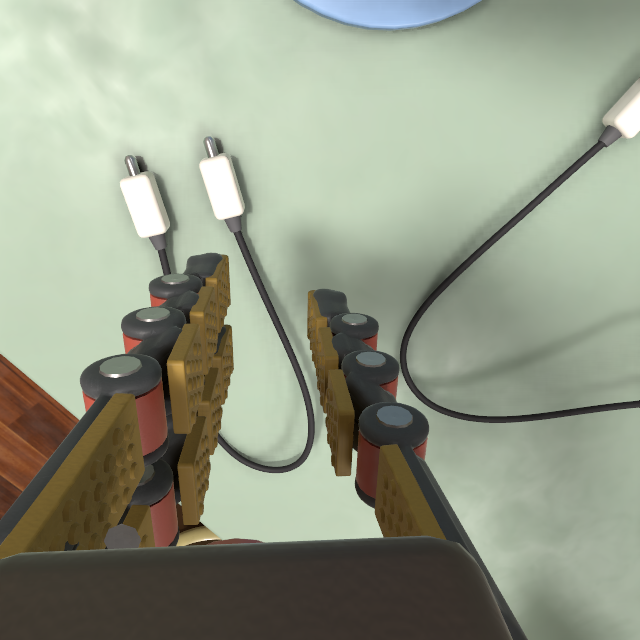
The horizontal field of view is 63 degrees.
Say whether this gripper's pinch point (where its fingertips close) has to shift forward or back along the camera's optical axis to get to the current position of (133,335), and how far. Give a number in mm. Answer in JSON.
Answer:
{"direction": "back", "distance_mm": 49}

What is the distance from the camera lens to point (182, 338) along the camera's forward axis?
115 mm

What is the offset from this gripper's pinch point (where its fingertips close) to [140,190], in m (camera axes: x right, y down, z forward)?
(-0.070, -0.068, 0.082)

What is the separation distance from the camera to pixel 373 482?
11.0 cm

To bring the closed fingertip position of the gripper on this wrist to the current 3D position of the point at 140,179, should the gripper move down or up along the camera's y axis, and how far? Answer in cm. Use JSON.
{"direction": "up", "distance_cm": 7.3}

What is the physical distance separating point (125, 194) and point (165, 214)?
0.022 meters

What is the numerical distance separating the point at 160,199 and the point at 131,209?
16 mm

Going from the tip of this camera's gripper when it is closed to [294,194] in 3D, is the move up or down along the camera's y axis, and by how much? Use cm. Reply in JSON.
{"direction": "up", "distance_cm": 7.1}

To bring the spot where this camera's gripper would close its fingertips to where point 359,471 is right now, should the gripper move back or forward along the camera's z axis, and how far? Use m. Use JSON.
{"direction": "back", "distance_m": 0.055}

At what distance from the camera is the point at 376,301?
0.986ft

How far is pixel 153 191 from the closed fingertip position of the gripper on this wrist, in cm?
12.7

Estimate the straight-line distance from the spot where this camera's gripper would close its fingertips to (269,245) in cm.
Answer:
12.3

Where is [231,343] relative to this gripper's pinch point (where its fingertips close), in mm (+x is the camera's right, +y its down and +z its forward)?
(-15, 3, 19)

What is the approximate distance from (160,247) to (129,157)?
45 mm

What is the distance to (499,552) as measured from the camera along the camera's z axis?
39.3 centimetres

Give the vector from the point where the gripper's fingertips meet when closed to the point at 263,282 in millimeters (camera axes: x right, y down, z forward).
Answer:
(-15, -27, 122)

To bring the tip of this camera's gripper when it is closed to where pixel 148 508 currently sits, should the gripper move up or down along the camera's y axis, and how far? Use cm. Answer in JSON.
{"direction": "down", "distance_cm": 3.2}

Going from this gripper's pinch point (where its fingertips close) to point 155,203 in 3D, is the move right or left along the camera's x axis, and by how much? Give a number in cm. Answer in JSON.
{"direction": "left", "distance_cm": 6.4}

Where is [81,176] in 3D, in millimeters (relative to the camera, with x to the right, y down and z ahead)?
(-119, -72, 260)

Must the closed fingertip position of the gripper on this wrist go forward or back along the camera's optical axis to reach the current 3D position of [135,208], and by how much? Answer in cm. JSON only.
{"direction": "forward", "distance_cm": 8.5}
